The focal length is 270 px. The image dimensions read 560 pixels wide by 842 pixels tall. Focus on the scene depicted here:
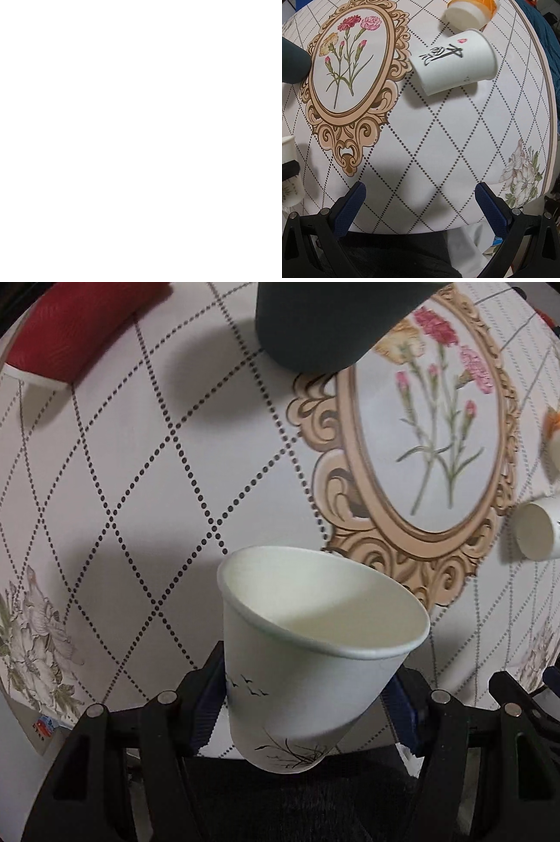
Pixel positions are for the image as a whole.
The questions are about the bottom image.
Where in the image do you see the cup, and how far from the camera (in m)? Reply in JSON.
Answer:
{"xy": [299, 661], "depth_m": 0.062}

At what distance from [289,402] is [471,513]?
15.8 centimetres

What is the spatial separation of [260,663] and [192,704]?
0.029 meters

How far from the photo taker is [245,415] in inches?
5.30

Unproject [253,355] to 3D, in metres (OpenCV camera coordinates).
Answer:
(-0.019, -0.126, 0.124)

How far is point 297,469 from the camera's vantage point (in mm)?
146

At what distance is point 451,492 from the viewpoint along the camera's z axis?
0.524 feet

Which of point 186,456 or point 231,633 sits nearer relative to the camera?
point 231,633

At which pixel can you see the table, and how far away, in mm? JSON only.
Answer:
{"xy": [136, 506], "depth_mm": 139}

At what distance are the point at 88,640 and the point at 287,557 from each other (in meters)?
0.162

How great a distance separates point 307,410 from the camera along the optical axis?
13.7 centimetres

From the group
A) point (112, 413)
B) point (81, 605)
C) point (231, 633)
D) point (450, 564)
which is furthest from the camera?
point (450, 564)

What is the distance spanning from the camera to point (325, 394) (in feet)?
0.445

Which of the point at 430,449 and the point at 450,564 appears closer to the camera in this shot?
the point at 430,449

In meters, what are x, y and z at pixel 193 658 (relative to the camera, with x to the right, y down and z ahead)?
(-0.060, 0.065, 0.165)

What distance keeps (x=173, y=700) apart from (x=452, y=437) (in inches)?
8.90

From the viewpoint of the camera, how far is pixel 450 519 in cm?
16.5

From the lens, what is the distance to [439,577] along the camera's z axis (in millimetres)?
175

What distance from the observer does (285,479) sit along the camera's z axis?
0.146 metres
